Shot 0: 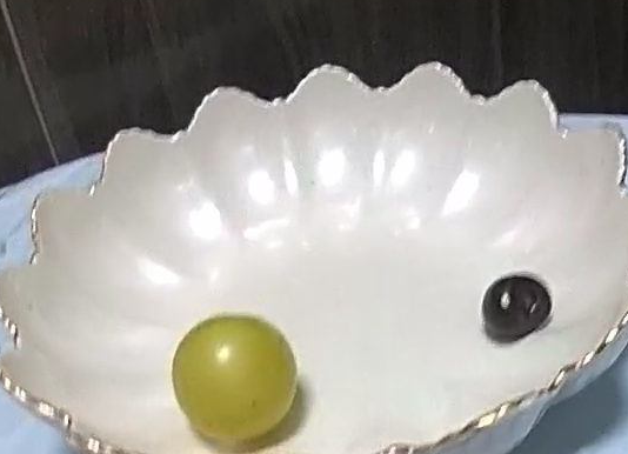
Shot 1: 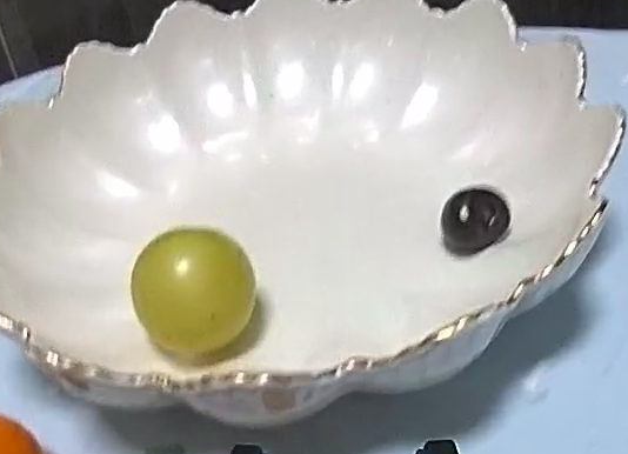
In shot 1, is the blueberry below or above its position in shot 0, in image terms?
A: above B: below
A
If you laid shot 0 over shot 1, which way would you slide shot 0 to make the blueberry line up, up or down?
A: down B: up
B
